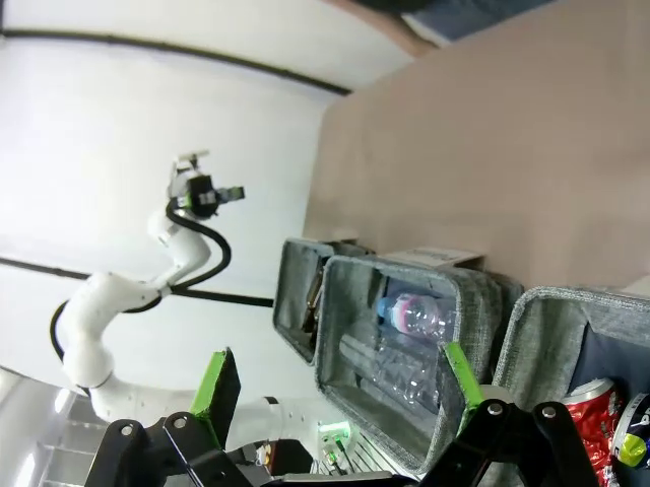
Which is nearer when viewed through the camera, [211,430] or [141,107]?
[211,430]

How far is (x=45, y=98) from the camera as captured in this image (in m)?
1.09

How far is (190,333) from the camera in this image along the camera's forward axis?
138.3 cm

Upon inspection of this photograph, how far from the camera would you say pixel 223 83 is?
131.5 centimetres

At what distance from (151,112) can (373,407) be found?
129.2cm

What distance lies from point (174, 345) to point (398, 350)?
3.729ft

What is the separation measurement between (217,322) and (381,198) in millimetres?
983

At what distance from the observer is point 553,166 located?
33.4 centimetres

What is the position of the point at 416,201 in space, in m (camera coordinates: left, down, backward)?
(-0.142, -0.076, -0.560)

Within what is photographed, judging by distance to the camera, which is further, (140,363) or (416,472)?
(140,363)

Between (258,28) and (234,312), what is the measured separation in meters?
1.09

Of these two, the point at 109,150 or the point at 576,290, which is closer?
the point at 576,290

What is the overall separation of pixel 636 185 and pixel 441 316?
0.27 metres

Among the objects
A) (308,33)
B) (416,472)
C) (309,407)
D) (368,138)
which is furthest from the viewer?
(308,33)

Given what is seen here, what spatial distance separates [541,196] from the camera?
347mm

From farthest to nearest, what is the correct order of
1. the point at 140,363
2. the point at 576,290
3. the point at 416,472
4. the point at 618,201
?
the point at 140,363
the point at 416,472
the point at 618,201
the point at 576,290

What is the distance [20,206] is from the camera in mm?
1094

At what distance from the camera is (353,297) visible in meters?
0.59

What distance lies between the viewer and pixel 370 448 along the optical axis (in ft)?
2.62

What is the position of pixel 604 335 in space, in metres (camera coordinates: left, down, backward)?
(-0.243, 0.074, -0.251)

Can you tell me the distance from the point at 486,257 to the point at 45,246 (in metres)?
1.48

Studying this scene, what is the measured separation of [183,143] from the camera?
1.29 metres

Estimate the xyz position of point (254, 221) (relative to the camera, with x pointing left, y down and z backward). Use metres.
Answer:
(0.270, -0.110, -1.385)
